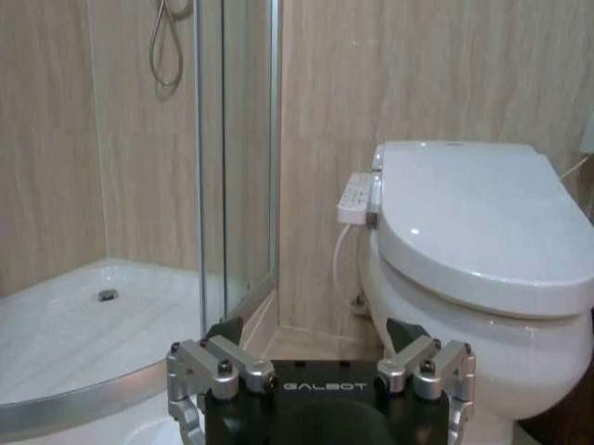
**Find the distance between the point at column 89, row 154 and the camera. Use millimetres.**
Its depth is about 1279 mm.

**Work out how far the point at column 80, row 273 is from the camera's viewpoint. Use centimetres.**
The point at column 80, row 273 sits about 125.2 cm away.

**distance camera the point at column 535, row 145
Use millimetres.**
899 mm, roughly.

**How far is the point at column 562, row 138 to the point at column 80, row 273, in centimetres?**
Roughly 177.1 cm.

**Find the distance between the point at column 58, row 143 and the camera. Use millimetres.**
Depth: 1160 mm.

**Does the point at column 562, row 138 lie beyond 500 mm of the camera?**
yes

